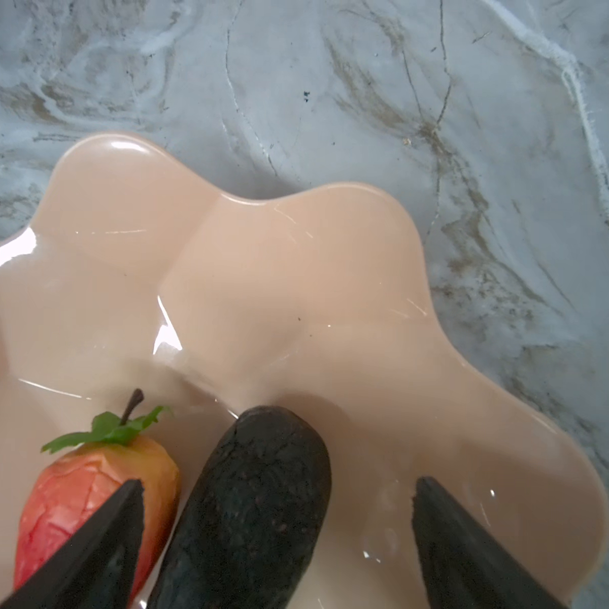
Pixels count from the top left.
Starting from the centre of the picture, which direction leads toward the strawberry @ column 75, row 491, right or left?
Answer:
left
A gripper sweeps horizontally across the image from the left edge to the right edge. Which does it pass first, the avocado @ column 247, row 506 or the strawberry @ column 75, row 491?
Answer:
the strawberry
